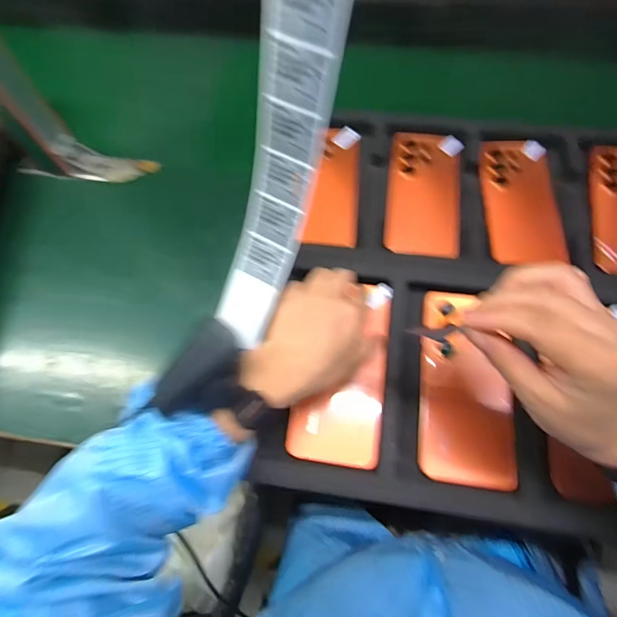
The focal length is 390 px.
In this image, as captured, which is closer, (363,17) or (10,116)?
(10,116)

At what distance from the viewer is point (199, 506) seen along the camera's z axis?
25.8cm

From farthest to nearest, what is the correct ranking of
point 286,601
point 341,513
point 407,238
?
point 341,513 > point 407,238 > point 286,601

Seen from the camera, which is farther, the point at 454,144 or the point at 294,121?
the point at 454,144

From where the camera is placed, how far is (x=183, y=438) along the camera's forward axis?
255mm

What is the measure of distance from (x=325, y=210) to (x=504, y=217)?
20.9 centimetres

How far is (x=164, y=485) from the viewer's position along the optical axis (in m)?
0.237

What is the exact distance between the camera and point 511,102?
2.448 ft

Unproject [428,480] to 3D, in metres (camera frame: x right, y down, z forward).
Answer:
(0.102, 0.146, 0.331)

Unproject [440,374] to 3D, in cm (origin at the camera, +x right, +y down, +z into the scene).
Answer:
(12.4, 6.2, 36.7)

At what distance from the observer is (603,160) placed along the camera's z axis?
0.468 metres

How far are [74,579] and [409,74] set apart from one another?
982mm

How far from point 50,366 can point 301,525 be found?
38.7 centimetres

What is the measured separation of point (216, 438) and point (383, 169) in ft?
1.225

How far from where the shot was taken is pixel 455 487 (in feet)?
1.073

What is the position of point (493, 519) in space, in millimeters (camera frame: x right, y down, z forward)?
(149, 170, 312)

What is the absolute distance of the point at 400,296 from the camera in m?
0.387

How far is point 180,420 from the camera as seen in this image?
0.259 metres

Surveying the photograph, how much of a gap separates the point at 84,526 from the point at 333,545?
1.088 feet

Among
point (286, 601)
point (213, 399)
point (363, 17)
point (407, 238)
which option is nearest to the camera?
point (213, 399)

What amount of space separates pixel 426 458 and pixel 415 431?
2.4 cm

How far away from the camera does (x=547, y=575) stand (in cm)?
42.4

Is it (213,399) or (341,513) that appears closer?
(213,399)
